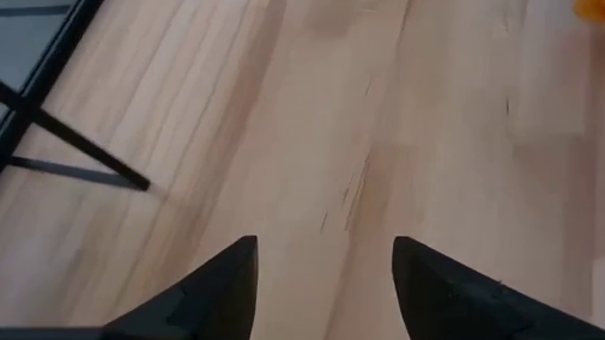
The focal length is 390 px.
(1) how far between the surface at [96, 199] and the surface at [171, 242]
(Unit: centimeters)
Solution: Around 10.0 cm
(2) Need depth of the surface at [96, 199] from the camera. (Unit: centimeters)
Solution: Around 34.9 cm
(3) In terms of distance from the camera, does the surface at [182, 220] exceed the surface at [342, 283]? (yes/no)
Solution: Yes
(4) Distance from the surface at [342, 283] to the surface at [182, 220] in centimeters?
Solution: Around 14.0 cm
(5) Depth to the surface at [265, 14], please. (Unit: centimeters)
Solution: Around 39.7 cm
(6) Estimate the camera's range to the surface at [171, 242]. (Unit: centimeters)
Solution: Around 30.5 cm
